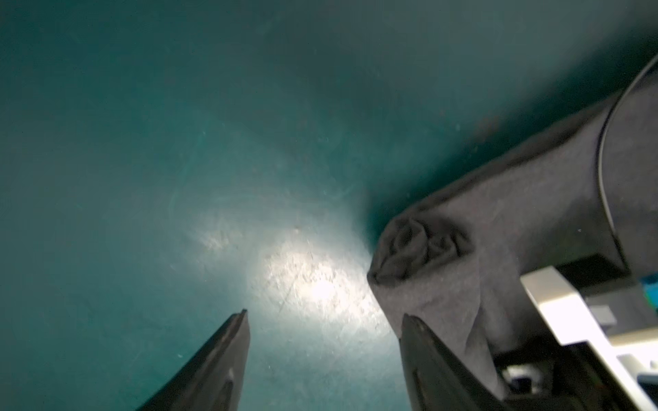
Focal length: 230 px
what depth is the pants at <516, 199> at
The camera sees the pants at <516, 199> at a depth of 15.7cm.
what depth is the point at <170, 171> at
The camera sees the point at <170, 171> at a depth of 16.2cm.
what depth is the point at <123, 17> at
The camera sees the point at <123, 17> at a depth of 13.9cm.
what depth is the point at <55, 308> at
The camera sees the point at <55, 308> at a depth of 18.6cm.
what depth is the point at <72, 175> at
The camera sees the point at <72, 175> at a depth of 16.1cm.
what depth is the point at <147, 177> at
The camera sees the point at <147, 177> at a depth of 16.2cm.
